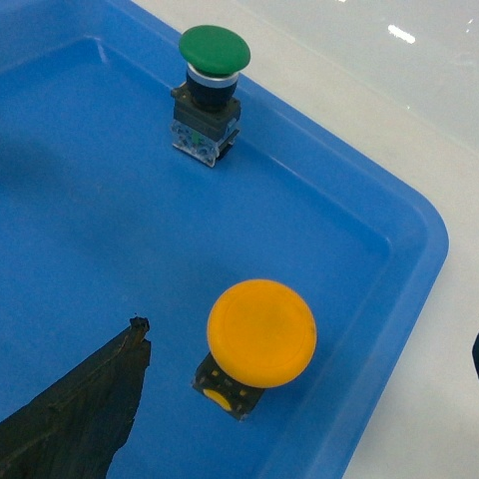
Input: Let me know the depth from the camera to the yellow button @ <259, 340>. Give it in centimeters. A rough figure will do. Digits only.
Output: 14
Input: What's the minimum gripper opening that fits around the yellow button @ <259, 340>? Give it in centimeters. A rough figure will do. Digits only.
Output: 4
